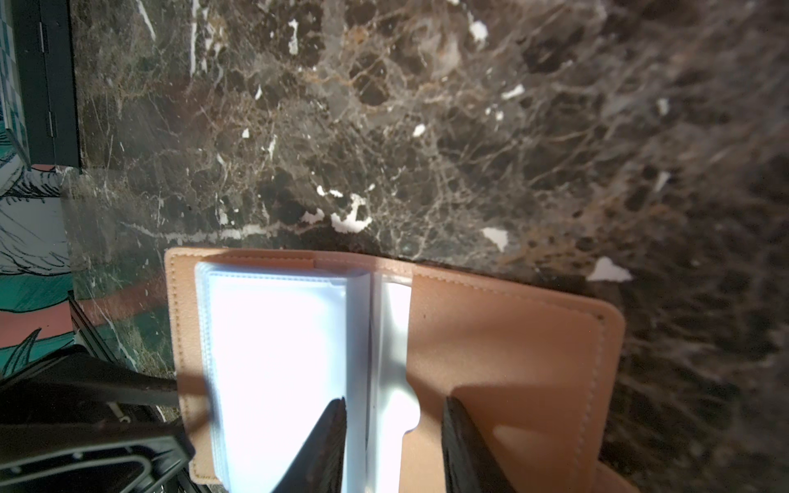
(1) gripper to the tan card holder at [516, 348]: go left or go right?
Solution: right
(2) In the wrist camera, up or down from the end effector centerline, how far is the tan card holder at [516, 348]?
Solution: up 29 mm
